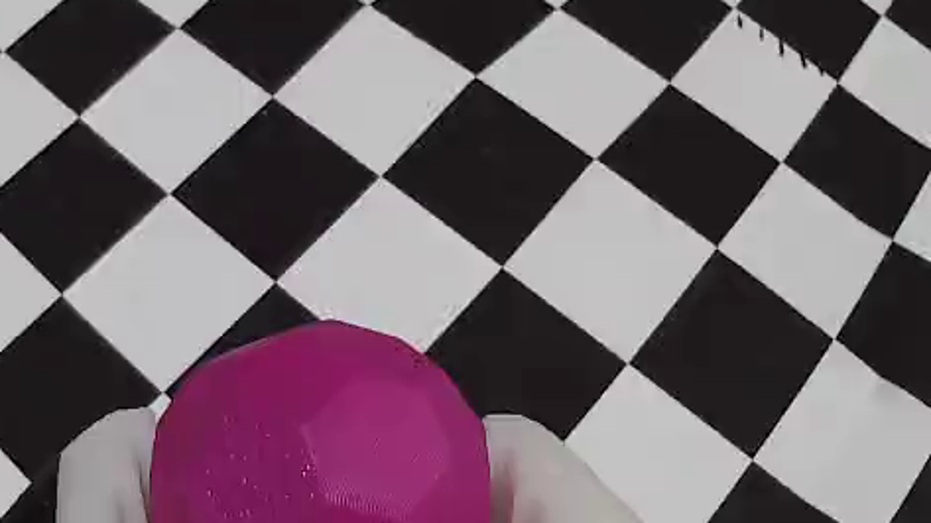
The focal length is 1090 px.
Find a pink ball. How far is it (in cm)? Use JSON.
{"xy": [321, 461], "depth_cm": 9.8}
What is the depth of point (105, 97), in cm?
15.0
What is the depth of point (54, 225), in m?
0.141
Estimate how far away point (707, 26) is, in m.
0.154
